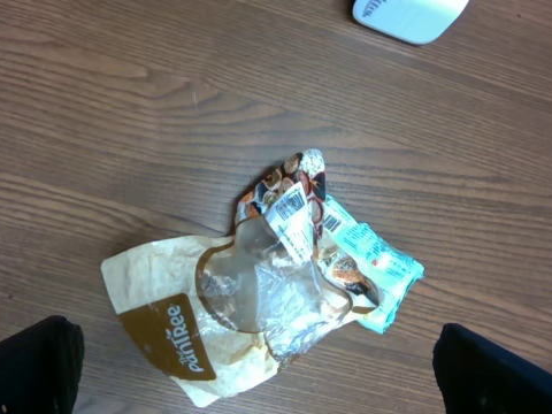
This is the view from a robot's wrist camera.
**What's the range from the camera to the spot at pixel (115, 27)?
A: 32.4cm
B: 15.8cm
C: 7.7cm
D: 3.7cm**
A: 32.4cm

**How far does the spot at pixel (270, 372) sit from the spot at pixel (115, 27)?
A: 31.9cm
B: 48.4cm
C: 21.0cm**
A: 31.9cm

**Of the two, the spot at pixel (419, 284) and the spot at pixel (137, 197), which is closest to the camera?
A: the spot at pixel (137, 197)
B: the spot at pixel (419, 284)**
A: the spot at pixel (137, 197)

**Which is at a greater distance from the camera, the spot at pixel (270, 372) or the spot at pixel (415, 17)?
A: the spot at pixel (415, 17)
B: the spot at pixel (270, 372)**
A: the spot at pixel (415, 17)

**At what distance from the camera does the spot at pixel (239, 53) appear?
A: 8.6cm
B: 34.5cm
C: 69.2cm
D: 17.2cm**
B: 34.5cm

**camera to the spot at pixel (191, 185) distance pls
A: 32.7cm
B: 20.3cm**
A: 32.7cm

